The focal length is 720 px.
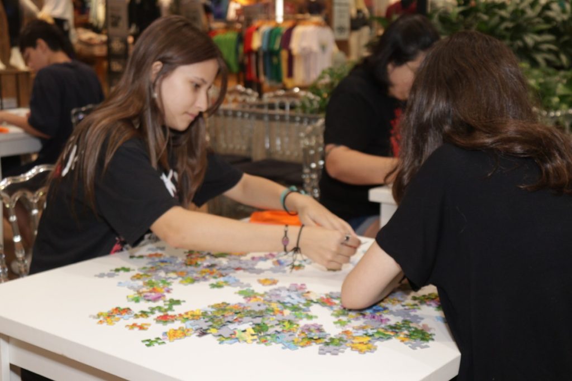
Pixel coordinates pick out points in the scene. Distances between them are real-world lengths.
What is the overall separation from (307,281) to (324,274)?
9cm

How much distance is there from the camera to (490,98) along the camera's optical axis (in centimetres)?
175

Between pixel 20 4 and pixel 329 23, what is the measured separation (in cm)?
437

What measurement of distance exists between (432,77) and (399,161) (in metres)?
0.27

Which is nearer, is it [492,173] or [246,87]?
[492,173]

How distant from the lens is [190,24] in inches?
96.7

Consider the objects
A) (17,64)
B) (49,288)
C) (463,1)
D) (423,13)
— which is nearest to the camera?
(49,288)

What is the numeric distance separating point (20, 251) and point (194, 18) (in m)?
8.13

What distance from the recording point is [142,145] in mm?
2314

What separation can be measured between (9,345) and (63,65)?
392 centimetres

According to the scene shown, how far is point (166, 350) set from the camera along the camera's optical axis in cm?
160

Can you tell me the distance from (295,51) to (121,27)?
253cm

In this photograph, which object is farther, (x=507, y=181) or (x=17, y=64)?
(x=17, y=64)

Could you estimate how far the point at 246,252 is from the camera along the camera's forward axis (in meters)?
2.27

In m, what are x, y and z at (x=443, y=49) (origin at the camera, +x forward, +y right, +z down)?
(1.85, 0.41, -0.36)

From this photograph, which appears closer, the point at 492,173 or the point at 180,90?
the point at 492,173

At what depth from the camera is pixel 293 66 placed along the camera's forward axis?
409 inches

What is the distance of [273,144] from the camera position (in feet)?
19.5

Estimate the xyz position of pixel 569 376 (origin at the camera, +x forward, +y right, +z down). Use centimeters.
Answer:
(156, 62, 40)

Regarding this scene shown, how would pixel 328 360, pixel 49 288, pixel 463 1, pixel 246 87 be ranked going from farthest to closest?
1. pixel 246 87
2. pixel 463 1
3. pixel 49 288
4. pixel 328 360

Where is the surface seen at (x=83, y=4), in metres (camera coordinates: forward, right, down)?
(10.72, -3.03, -2.78)

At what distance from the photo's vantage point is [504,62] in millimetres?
1812

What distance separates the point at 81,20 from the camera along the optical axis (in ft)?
34.9
